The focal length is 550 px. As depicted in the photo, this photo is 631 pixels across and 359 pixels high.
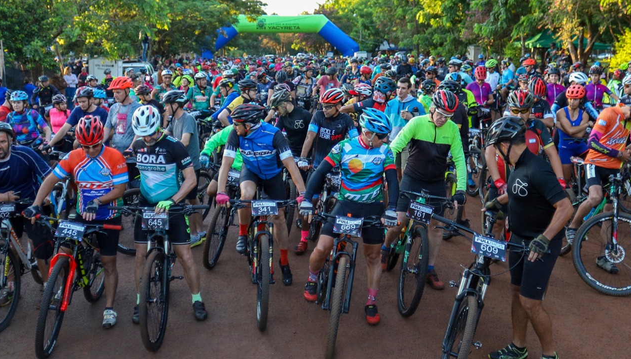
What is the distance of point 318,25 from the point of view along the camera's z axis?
185ft

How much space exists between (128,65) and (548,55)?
2205cm

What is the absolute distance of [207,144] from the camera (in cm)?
699

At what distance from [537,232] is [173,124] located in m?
5.36

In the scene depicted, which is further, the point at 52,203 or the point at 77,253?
the point at 52,203

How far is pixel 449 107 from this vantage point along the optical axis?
5.91 meters

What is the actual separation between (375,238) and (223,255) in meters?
2.84

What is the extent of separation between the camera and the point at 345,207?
5.41 m

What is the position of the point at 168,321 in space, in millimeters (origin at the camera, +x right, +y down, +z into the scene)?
(-1485, 1424, 5566)

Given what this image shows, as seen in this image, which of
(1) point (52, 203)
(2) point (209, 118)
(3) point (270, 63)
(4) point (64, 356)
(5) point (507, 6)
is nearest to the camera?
(4) point (64, 356)

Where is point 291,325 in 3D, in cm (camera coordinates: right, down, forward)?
(-24, 144, 549)

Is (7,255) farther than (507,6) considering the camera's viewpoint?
No

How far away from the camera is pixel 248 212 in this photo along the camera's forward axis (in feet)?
21.4

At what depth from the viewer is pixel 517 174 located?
4382 mm

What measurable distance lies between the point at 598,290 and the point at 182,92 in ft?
19.5

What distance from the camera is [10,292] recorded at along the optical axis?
560 centimetres

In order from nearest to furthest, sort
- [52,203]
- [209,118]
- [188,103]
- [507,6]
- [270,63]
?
[52,203]
[209,118]
[188,103]
[507,6]
[270,63]

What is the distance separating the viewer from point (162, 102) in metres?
7.94

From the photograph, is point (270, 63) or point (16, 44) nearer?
point (16, 44)

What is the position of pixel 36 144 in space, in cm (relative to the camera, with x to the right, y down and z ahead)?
(-451, -57, 894)

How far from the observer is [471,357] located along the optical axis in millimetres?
4928

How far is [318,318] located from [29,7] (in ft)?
54.3

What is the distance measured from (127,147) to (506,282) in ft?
18.3
